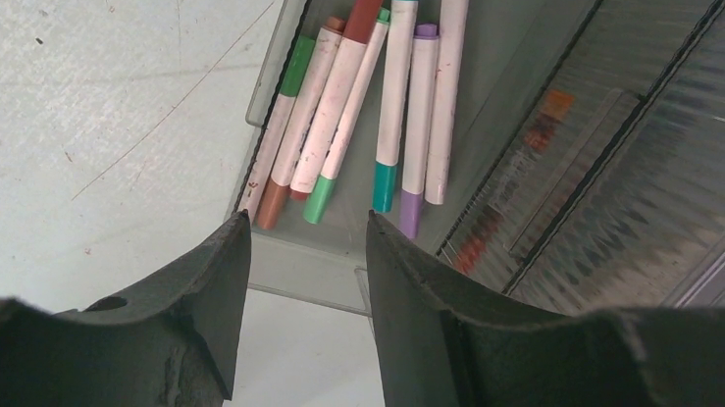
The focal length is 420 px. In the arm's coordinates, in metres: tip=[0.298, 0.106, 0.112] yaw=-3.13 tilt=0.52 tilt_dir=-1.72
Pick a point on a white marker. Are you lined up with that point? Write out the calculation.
White marker: pixel (402, 5)
Where the gripper would land: (295, 144)
Offset right in the picture ≈ 0.053 m
Offset up in the picture ≈ 0.069 m
Picture right, in the arm's axes = (cos(yaw), sin(yaw)) = (cos(-3.13), sin(-3.13)) = (-1.000, -0.012)
Picture up, in the arm's axes = (-sin(yaw), cos(yaw)) = (0.012, -1.000)
Move = offset right × picture right + offset up × picture up = 0.053 × (-1.000, -0.012) + 0.069 × (0.012, -1.000) = (-0.052, -0.070) m
Target = tip + move = (0.298, 0.106) + (-0.052, -0.070) = (0.246, 0.036) m
Distance to move = √((-0.052)² + (-0.070)²) = 0.087 m
Lined up (within 0.02 m)? 0.087 ≥ 0.02, so no
